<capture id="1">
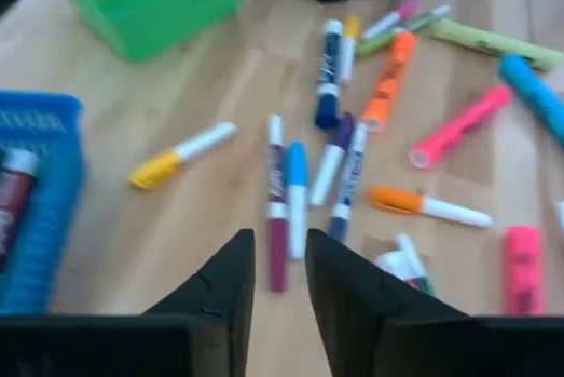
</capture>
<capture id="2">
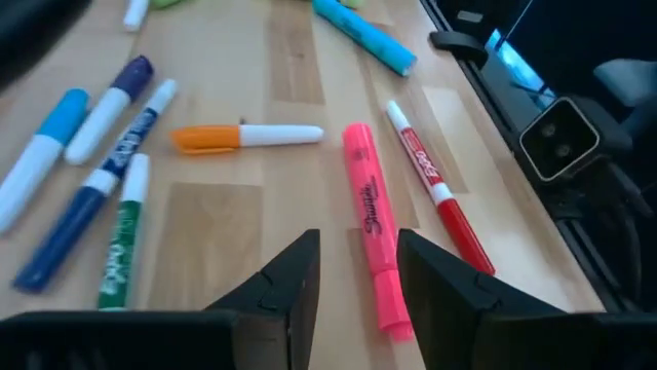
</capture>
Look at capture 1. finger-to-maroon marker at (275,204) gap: 12.9cm
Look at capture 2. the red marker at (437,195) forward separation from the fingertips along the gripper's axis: 8.7cm
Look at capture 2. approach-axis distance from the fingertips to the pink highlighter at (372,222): 5.4cm
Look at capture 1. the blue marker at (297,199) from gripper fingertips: 13.2cm
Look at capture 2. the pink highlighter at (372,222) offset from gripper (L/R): 1.0cm to the right
